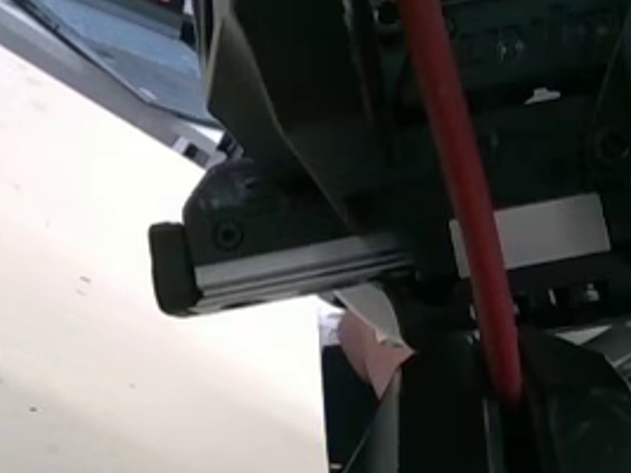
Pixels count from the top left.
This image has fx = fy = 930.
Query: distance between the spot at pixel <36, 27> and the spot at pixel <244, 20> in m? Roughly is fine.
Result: Somewhere around 0.94 m.
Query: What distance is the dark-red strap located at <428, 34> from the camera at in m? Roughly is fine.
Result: The depth is 0.08 m.
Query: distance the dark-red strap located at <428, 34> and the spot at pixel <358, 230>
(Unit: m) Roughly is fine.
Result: ~0.04 m
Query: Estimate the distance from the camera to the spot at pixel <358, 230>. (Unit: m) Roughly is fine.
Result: Estimated at 0.11 m.
